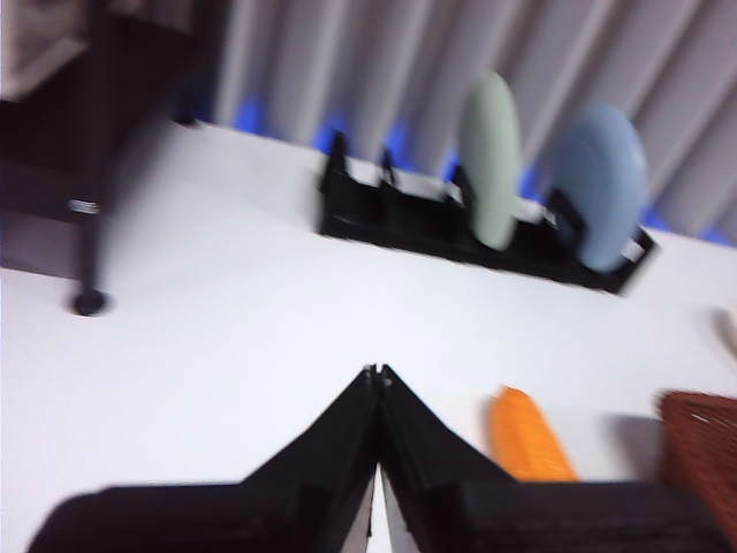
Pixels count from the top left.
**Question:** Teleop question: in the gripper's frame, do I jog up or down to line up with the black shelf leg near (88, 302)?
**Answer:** down

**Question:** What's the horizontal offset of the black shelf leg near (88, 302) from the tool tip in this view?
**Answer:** 0.211m left

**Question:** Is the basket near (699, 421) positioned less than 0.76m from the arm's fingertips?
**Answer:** yes

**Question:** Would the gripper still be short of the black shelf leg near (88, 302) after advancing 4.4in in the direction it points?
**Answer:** yes

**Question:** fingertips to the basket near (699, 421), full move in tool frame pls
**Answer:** 0.260m right, 0.185m down and 0.241m forward

